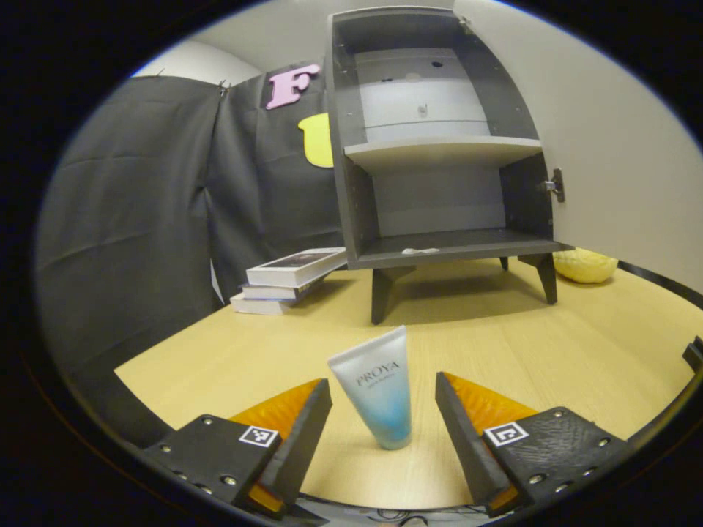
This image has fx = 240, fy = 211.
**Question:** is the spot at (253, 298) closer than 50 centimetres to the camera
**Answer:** Yes

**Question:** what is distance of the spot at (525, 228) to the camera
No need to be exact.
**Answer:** 17 centimetres

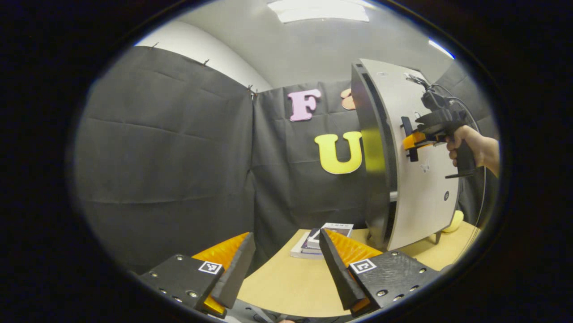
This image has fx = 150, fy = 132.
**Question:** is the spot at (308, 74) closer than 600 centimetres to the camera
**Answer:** Yes

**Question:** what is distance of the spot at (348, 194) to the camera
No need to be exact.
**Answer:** 91 centimetres

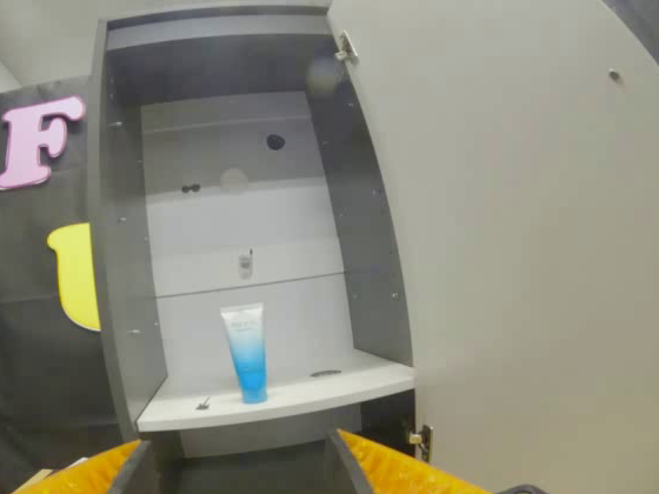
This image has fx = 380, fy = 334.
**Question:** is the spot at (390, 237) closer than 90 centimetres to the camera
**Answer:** Yes

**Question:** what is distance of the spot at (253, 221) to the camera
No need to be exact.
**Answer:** 74 centimetres

